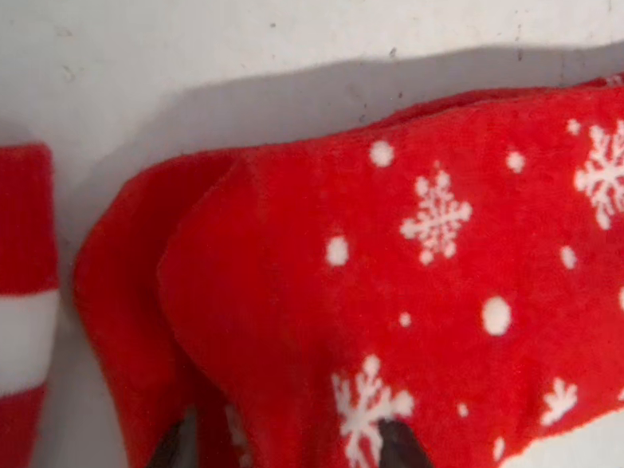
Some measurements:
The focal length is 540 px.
Range to the surface at (x=237, y=17)?
Options: 248 millimetres | 158 millimetres | 101 millimetres
101 millimetres
Looking from the camera, how much further away is the surface at (x=569, y=271) than the surface at (x=149, y=428)?
Options: 36 millimetres | 21 millimetres
21 millimetres
How far is the surface at (x=123, y=174) from where the picture was taken?
Options: 98 millimetres | 17 millimetres | 30 millimetres | 55 millimetres
98 millimetres
Are the camera and the surface at (x=202, y=140) separated by more than 200 millimetres?
Options: Yes | No
No
Find the depth of the surface at (x=175, y=260).
Options: 55 millimetres | 147 millimetres | 89 millimetres | 241 millimetres
89 millimetres
How far off is the surface at (x=13, y=452) from whoever took this picture?
Options: 187 millimetres | 91 millimetres | 44 millimetres | 22 millimetres
91 millimetres
